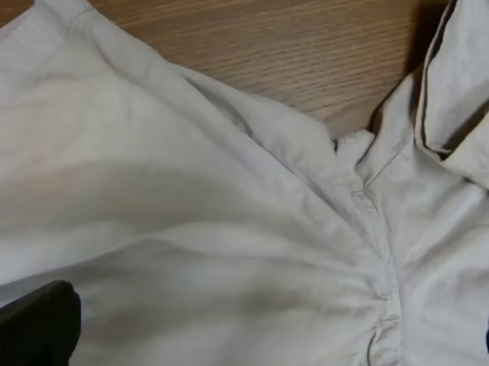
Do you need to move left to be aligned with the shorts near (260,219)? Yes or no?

Yes.

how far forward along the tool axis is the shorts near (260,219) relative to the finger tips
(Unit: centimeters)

17.2 centimeters.

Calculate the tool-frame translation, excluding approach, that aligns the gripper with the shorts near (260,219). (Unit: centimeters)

1.8 centimeters to the left and 9.6 centimeters down.

